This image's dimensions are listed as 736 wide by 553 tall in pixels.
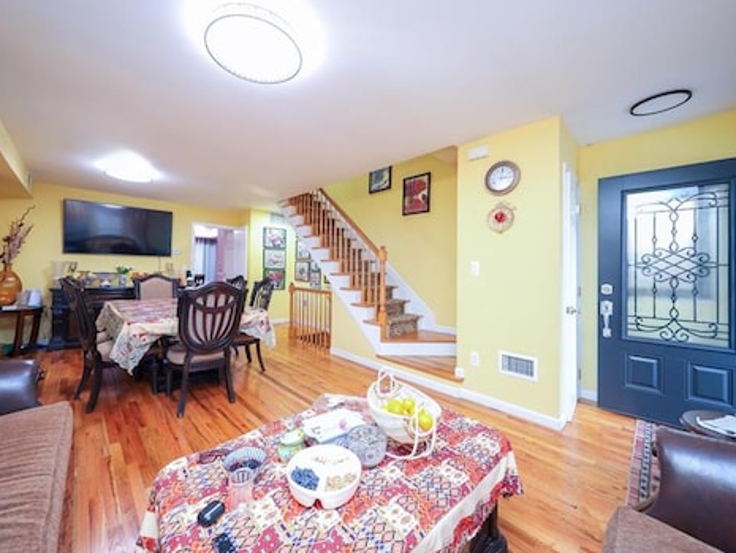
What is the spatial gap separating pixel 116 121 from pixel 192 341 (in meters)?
1.78

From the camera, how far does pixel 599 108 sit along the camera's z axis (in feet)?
7.42

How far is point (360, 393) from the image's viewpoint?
3.02 meters

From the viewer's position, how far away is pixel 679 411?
97.2 inches

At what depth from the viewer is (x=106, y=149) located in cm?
287

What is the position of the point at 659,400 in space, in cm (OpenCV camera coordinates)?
(211, 90, 255)

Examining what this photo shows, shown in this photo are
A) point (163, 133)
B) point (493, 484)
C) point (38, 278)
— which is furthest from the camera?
point (38, 278)

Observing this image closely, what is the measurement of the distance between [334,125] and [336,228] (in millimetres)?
2180

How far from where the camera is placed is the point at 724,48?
5.56ft

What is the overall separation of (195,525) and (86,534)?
1.04 meters

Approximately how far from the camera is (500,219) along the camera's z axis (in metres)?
2.66

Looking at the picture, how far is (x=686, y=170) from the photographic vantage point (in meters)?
2.42

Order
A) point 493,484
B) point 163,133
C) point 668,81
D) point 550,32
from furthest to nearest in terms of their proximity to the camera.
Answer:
point 163,133 > point 668,81 > point 550,32 > point 493,484

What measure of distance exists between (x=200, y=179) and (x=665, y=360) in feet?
15.9

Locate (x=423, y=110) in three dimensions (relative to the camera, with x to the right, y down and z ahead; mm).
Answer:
(367, -1168, 2267)

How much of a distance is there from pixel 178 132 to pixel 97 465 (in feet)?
7.80

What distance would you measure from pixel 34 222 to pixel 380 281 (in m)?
4.70

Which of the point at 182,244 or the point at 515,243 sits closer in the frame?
the point at 515,243

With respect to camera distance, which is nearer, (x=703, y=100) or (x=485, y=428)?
(x=485, y=428)

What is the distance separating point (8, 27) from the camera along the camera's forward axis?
4.51ft

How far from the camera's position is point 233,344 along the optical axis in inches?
112

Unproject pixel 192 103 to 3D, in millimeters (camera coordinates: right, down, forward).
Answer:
(-1208, -1173, 2092)
